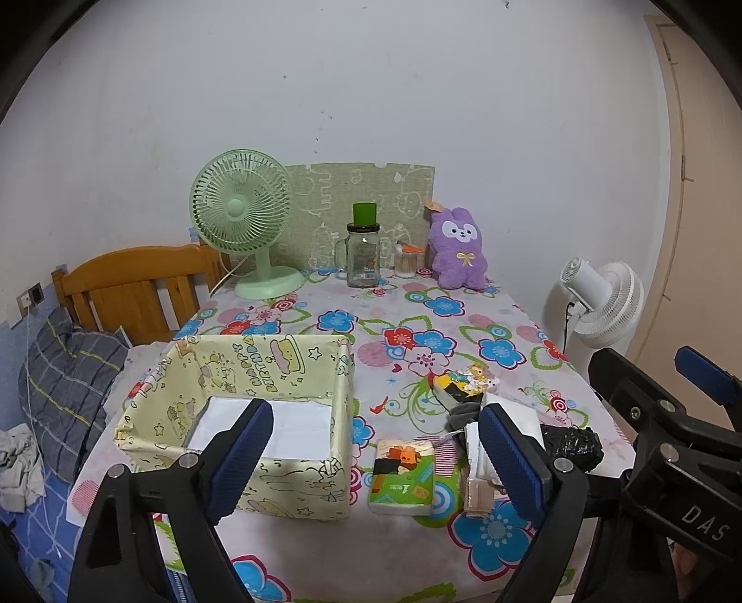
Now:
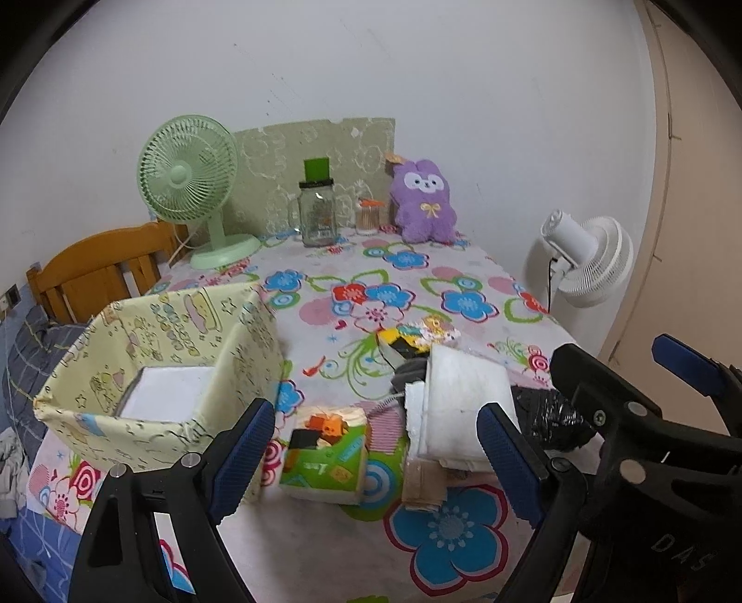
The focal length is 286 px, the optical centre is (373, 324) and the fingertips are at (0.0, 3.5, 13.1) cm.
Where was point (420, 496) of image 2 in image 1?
[478, 506]
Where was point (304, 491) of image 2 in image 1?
[391, 506]
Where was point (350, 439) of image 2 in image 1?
[425, 466]
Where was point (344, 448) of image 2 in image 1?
[421, 473]
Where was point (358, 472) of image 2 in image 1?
[432, 490]
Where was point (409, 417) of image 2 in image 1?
[470, 449]
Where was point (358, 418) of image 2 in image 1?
[427, 449]
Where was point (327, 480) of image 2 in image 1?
[410, 497]
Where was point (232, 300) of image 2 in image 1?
[319, 349]
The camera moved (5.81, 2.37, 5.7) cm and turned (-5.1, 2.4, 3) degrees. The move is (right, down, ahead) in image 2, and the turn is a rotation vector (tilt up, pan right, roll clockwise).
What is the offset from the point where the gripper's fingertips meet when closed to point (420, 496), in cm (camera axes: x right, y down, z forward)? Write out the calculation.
Match in image 1: (478, 506)
Lens distortion: too large to triangulate
Estimated depth: about 15.3 cm
Right of the camera: about 2.9 cm
Down from the camera: about 10.7 cm
Offset = (right, down, depth) - fingertips = (2.9, 10.7, 15.3) - (0.0, 3.5, 13.1) = (2.9, 7.2, 2.2) cm
Would the fingertips close on that exact spot? no
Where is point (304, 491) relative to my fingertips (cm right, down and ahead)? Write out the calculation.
Match in image 1: (391, 506)
Lens distortion: too large to triangulate
Estimated depth: about 15.8 cm
Right of the camera: about -4.4 cm
Down from the camera: about 10.8 cm
Offset = (right, down, depth) - fingertips = (-4.4, 10.8, 15.8) - (0.0, 3.5, 13.1) = (-4.4, 7.3, 2.7) cm
Would the fingertips close on that exact spot? no
